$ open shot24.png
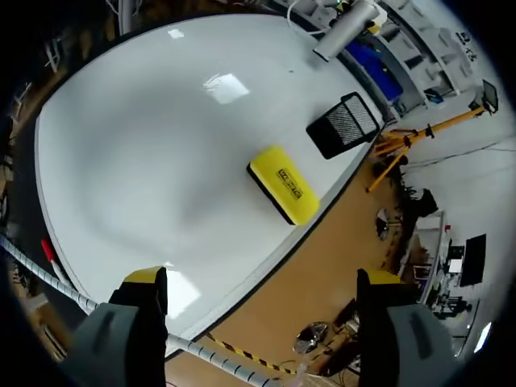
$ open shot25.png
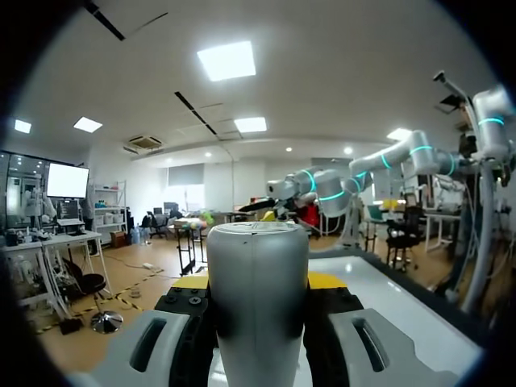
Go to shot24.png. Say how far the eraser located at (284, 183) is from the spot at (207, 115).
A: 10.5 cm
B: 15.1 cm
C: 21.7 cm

B

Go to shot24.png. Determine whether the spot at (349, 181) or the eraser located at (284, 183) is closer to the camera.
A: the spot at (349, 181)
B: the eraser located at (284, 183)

B

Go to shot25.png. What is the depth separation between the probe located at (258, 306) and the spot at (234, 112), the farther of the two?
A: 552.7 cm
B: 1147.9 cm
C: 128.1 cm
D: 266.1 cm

D

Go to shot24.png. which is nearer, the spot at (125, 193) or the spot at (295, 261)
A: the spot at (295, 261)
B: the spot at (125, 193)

B

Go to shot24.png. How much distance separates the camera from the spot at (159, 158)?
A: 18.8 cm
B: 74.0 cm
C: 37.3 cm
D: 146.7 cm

A

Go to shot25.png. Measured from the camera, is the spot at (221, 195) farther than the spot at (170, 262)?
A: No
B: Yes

B

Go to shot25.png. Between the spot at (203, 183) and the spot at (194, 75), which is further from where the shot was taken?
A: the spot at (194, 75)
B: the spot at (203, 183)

B

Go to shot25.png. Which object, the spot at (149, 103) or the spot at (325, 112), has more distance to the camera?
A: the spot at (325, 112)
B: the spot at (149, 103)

A

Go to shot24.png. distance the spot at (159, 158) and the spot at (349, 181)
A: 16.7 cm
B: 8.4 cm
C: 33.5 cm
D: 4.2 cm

C

